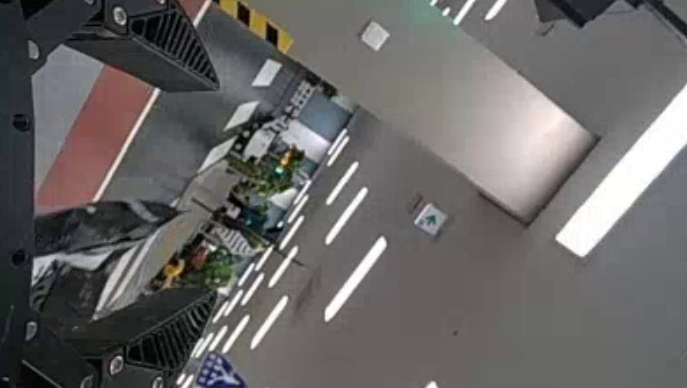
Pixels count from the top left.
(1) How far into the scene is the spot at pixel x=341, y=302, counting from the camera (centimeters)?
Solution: About 447.2 cm
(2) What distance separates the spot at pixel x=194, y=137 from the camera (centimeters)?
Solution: About 442.4 cm
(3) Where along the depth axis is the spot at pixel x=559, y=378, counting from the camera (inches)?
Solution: About 67.6 in
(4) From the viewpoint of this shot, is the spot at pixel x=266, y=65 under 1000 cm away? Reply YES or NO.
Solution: YES
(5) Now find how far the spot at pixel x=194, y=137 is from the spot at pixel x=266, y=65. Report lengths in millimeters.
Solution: About 1572 mm
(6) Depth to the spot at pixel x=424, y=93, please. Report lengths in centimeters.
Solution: About 218.7 cm
